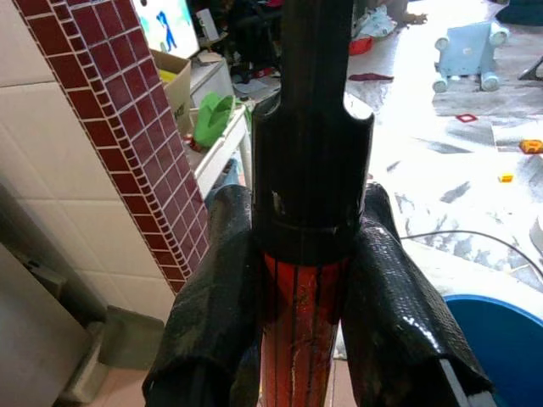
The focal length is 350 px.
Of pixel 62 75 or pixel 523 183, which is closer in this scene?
pixel 62 75

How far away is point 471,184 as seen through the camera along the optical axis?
1169mm

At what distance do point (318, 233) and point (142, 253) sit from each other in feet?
2.43

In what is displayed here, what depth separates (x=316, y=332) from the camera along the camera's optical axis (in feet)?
0.27

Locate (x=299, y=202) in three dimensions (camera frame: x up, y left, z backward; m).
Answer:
(0.000, -0.005, -0.062)

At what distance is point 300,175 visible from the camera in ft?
0.20

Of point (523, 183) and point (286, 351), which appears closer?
point (286, 351)

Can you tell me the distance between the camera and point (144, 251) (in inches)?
28.67

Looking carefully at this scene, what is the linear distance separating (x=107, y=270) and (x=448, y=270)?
89.0 cm

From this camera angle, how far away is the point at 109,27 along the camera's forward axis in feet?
1.72

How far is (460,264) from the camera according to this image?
95.0 cm

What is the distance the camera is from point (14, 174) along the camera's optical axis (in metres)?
0.69

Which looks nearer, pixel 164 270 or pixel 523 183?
pixel 164 270

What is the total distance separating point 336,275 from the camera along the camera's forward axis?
0.233 feet

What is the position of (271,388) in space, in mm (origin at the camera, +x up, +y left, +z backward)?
(-56, 0, -102)

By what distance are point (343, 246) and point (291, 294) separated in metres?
0.02

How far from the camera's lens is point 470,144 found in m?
1.34

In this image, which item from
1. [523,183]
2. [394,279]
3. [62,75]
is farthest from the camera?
[523,183]

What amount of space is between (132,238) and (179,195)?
0.433 feet

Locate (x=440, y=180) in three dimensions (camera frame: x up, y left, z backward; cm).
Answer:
(7.6, -59.7, -121.8)

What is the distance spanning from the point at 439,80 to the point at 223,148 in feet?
4.25

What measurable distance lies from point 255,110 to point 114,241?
761 mm

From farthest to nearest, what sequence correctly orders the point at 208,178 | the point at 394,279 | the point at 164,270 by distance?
the point at 208,178 > the point at 164,270 > the point at 394,279
